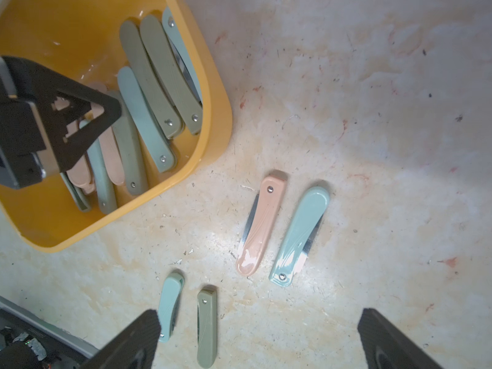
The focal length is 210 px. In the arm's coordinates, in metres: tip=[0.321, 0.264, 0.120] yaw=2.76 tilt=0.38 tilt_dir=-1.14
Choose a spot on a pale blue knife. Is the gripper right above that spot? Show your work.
Pale blue knife: pixel (299, 232)
Going straight down, the gripper lands at: (293, 232)
Offset right in the picture ≈ 0.006 m
Offset up in the picture ≈ 0.001 m
Picture right, in the arm's axes = (cos(yaw), sin(yaw)) = (cos(2.76), sin(2.76)) = (-0.928, 0.372)
Picture up, in the arm's axes = (-sin(yaw), cos(yaw)) = (-0.372, -0.928)
Move = offset right * picture right + offset up * picture up = 0.006 * (-0.928, 0.372) + 0.001 * (-0.372, -0.928) = (-0.006, 0.001) m
Goal = tip + move = (0.321, 0.264) + (-0.006, 0.001) = (0.315, 0.265) m
Distance to move = sqrt((-0.006)^2 + 0.001^2) = 0.006 m
Lined up (within 0.02 m)? 0.006 < 0.02, so yes
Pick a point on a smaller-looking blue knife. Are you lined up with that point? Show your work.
Smaller-looking blue knife: pixel (170, 304)
Going straight down, the gripper lands at: (293, 232)
Offset right in the picture ≈ -0.141 m
Offset up in the picture ≈ -0.099 m
Picture right, in the arm's axes = (cos(yaw), sin(yaw)) = (cos(2.76), sin(2.76)) = (-0.928, 0.372)
Picture up, in the arm's axes = (-sin(yaw), cos(yaw)) = (-0.372, -0.928)
Move = offset right * picture right + offset up * picture up = -0.141 * (-0.928, 0.372) + (-0.099) * (-0.372, -0.928) = (0.168, 0.039) m
Goal = tip + move = (0.321, 0.264) + (0.168, 0.039) = (0.489, 0.303) m
Distance to move = sqrt(0.168^2 + 0.039^2) = 0.172 m
Lined up (within 0.02 m)? 0.172 >= 0.02, so no
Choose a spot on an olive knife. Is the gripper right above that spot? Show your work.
Olive knife: pixel (207, 326)
Going straight down, the gripper lands at: (293, 232)
Offset right in the picture ≈ -0.094 m
Offset up in the picture ≈ -0.117 m
Picture right, in the arm's axes = (cos(yaw), sin(yaw)) = (cos(2.76), sin(2.76)) = (-0.928, 0.372)
Picture up, in the arm's axes = (-sin(yaw), cos(yaw)) = (-0.372, -0.928)
Move = offset right * picture right + offset up * picture up = -0.094 * (-0.928, 0.372) + (-0.117) * (-0.372, -0.928) = (0.131, 0.074) m
Goal = tip + move = (0.321, 0.264) + (0.131, 0.074) = (0.452, 0.338) m
Distance to move = sqrt(0.131^2 + 0.074^2) = 0.150 m
Lined up (within 0.02 m)? 0.150 >= 0.02, so no
